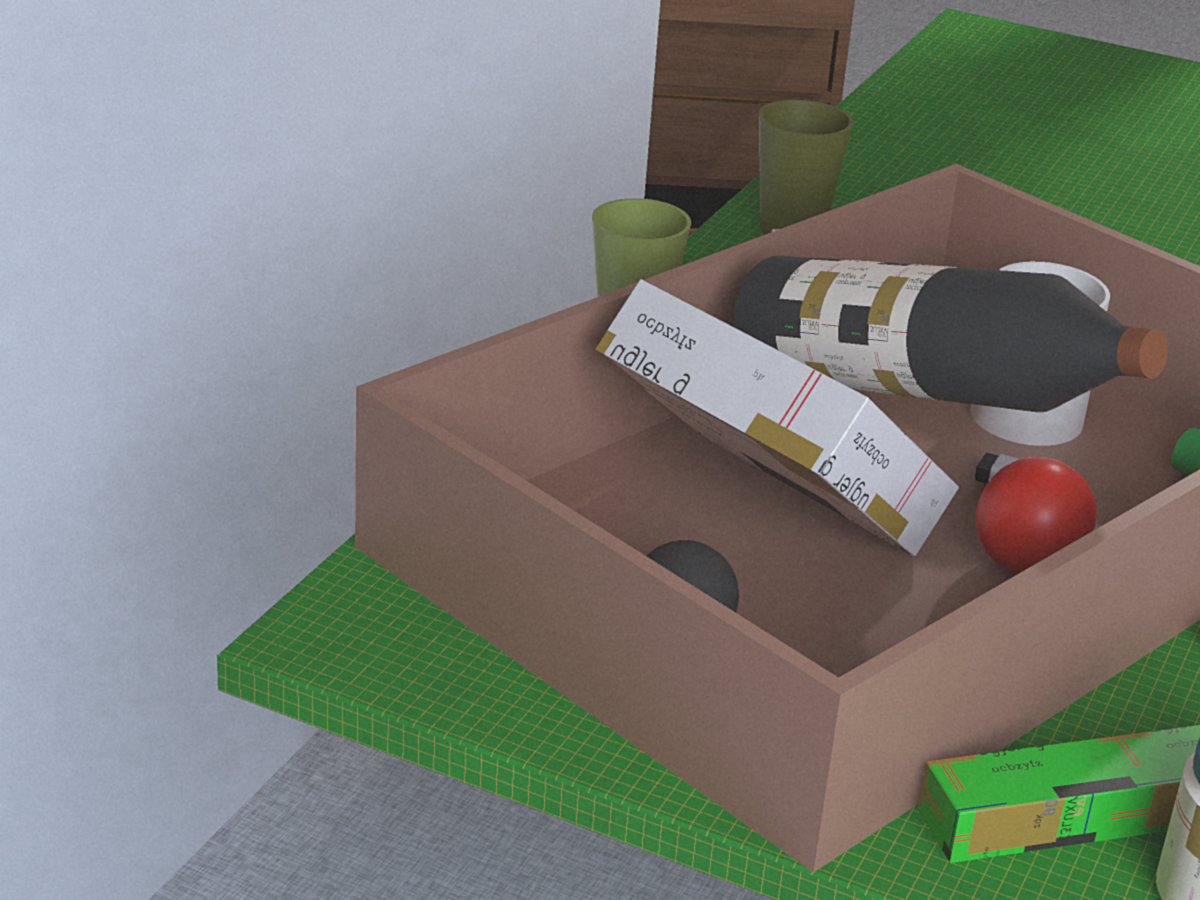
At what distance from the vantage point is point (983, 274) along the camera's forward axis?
136.7 centimetres

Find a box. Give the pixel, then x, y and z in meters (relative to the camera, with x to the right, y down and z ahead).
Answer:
(779,416), at (0.111, -0.021, 1.324)

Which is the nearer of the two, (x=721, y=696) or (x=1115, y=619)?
(x=721, y=696)

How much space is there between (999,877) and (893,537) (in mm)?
290

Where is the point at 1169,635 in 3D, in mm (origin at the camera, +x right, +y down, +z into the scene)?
(362, 118, 1361)

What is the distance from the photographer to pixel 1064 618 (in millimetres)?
1241

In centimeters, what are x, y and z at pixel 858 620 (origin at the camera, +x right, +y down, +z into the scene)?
(16.3, 10.8, 135.4)

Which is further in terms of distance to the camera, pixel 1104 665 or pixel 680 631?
pixel 1104 665

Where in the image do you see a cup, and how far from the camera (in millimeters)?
(799, 160), 1787 millimeters

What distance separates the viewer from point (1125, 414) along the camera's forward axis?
160.8 cm

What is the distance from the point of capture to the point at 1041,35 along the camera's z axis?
7.662ft

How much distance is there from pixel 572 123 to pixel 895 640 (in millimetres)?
1212

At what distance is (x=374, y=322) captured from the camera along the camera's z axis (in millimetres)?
2121

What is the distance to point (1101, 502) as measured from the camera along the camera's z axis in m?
1.50

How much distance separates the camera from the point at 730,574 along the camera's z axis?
129.4cm

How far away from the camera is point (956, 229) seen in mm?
1709

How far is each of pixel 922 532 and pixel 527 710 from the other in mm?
315

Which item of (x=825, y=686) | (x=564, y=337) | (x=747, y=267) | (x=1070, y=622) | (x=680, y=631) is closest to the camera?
(x=825, y=686)

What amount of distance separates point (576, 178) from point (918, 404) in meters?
0.96
